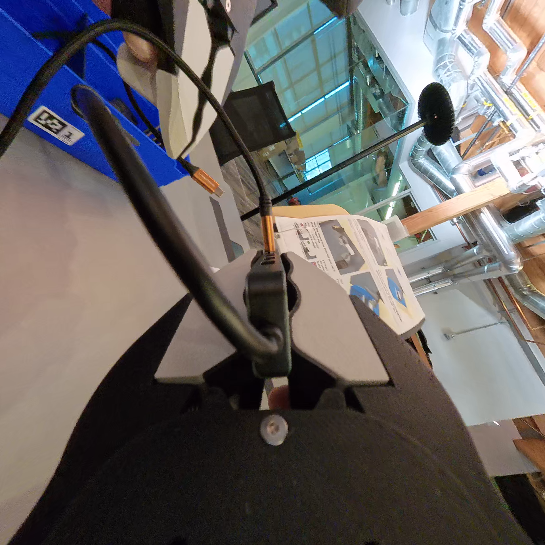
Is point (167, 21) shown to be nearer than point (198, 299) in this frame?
No

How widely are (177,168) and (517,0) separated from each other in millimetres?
4132

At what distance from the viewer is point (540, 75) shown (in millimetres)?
2329

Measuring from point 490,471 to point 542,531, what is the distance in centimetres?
105.2

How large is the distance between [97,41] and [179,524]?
1.802ft

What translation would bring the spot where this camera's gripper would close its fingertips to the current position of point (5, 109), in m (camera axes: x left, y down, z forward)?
(0.283, -0.162, 0.099)

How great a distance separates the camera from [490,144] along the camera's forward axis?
3.118m

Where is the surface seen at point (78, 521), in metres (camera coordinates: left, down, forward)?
(0.032, 0.041, 0.038)

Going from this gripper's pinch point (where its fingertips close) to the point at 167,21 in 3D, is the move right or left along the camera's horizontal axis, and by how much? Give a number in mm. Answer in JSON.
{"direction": "left", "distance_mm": 60}

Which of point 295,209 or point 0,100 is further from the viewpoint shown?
point 295,209

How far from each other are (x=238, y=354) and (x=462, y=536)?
0.055 m

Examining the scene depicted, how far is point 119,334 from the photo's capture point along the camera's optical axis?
271mm

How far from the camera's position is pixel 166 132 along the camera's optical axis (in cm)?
16.9

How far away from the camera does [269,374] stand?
6.2 cm

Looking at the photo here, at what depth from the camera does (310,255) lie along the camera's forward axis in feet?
1.473

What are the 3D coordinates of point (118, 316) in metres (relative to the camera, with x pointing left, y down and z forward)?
(0.187, 0.053, 0.278)

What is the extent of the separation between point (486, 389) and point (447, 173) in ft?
11.158

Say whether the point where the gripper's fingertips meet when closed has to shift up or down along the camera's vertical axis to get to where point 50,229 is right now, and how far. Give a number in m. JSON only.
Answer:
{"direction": "up", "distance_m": 0.036}

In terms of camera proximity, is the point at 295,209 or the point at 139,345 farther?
the point at 295,209

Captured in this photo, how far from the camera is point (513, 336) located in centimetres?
357.9

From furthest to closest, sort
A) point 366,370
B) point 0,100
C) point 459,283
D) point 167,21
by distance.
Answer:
point 459,283 > point 0,100 > point 167,21 > point 366,370

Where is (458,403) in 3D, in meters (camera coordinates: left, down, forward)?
(-3.036, 2.145, 3.737)

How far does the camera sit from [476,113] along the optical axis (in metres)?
2.964

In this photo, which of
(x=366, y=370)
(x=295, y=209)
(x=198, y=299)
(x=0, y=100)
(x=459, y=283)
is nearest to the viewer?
(x=198, y=299)

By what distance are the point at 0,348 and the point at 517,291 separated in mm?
4149

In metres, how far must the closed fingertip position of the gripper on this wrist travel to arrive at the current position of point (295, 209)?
0.363

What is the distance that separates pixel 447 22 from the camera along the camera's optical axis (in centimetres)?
235.8
